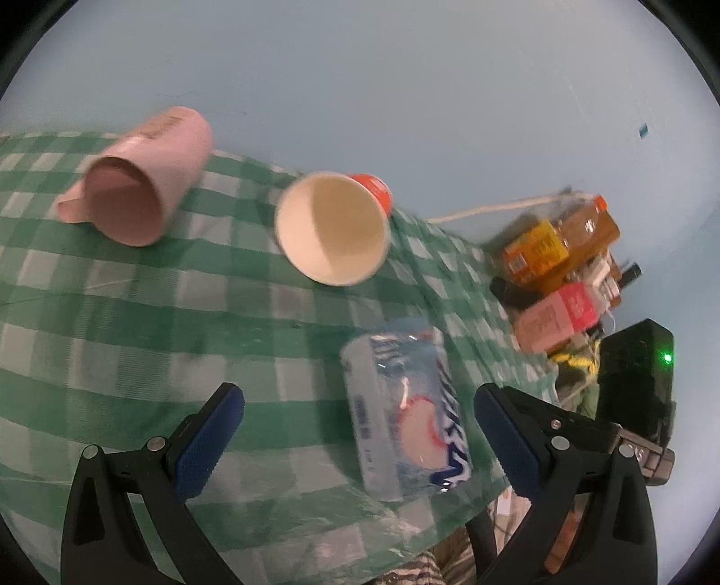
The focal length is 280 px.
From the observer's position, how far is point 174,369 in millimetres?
132

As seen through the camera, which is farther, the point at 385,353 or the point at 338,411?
the point at 338,411

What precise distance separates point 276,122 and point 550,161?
408 mm

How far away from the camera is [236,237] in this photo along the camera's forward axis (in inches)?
7.96

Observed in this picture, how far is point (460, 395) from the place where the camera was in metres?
0.259

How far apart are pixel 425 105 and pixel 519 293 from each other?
35.1 cm

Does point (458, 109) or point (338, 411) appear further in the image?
point (458, 109)

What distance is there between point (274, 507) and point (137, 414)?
0.310ft

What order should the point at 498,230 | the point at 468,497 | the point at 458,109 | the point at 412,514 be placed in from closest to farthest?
the point at 412,514, the point at 468,497, the point at 458,109, the point at 498,230

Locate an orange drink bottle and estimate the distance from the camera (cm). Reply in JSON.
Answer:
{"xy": [558, 243], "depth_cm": 39.2}

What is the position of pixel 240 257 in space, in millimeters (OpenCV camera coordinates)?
(-90, -35, 196)

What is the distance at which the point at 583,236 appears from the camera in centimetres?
37.5

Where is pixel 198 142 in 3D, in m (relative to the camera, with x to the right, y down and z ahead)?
(-0.116, -0.117, 0.151)

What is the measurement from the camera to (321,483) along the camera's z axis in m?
0.148

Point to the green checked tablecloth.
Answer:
(113, 324)

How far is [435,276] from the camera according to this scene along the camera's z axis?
34.4cm

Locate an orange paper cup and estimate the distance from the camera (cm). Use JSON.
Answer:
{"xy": [333, 230], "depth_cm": 23.7}

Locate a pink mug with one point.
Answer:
[144, 180]

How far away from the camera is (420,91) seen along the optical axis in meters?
0.225

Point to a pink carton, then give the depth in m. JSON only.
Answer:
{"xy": [558, 315], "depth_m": 0.349}

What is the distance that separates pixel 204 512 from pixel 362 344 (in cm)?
13.9

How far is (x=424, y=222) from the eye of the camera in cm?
40.4
